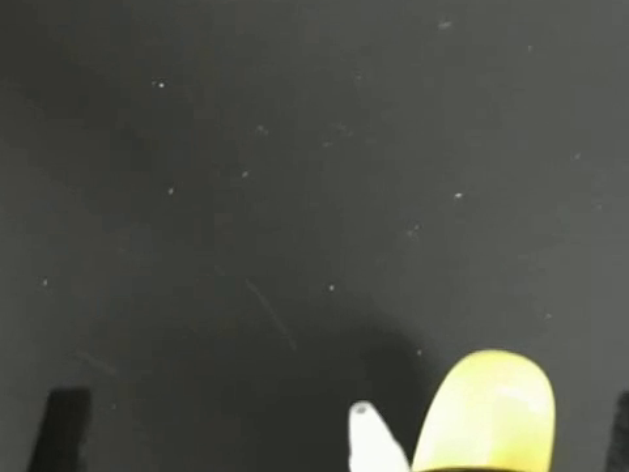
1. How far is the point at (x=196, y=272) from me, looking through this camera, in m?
0.287
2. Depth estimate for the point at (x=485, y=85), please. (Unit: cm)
31.8
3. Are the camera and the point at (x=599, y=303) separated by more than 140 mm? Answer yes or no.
Yes
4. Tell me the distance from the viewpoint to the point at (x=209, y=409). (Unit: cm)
27.5
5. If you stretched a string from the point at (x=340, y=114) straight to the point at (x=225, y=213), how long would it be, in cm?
4.9
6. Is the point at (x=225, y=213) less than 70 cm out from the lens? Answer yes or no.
Yes
